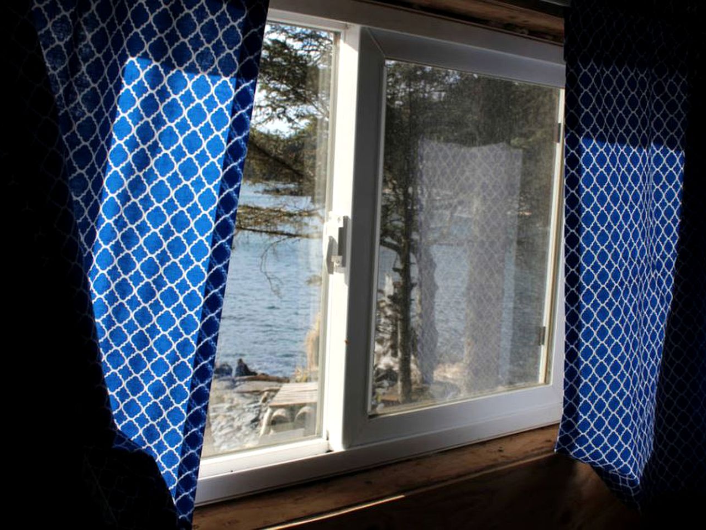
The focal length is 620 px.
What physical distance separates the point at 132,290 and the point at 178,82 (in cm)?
35

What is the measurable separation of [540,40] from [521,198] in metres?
0.42

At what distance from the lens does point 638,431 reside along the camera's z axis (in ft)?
4.98

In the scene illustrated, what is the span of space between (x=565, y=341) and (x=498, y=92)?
678mm

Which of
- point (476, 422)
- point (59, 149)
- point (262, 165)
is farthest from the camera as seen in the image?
point (476, 422)

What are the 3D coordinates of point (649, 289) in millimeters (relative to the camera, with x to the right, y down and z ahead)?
(749, 61, 1554)

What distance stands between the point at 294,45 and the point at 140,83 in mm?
459

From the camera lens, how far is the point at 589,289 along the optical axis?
1.45 meters

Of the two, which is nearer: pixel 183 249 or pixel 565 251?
pixel 183 249

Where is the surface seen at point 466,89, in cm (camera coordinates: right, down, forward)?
(29, -45, 158)

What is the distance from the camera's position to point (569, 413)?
4.82 ft

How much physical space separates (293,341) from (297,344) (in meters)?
0.01

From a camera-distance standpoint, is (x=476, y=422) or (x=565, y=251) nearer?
(x=565, y=251)

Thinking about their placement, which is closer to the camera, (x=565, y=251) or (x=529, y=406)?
(x=565, y=251)

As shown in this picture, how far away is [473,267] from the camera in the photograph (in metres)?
1.65

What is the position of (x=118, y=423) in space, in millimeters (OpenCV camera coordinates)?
(-378, 255, 1007)

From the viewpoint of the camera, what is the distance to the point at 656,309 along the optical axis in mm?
1558

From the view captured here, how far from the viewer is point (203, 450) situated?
1306mm

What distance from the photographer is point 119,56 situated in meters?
0.97

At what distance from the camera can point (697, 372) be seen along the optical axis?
5.40 feet

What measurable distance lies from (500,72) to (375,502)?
3.61ft

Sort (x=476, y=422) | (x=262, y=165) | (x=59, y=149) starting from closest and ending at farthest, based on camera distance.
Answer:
1. (x=59, y=149)
2. (x=262, y=165)
3. (x=476, y=422)

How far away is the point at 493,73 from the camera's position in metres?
1.59
